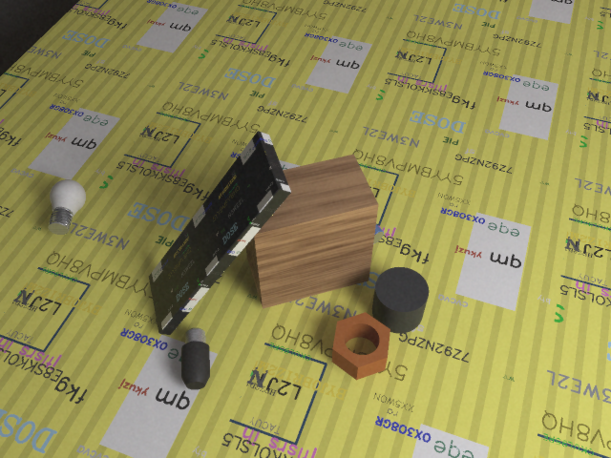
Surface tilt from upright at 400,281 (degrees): 90
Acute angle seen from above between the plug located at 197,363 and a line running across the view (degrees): 84
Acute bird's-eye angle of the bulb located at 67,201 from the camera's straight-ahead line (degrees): 0
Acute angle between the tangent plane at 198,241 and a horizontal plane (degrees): 53
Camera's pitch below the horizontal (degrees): 52
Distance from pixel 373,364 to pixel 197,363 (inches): 5
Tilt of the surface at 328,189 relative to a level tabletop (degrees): 0
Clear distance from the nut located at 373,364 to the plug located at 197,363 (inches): 3
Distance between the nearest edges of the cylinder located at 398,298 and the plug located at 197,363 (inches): 5
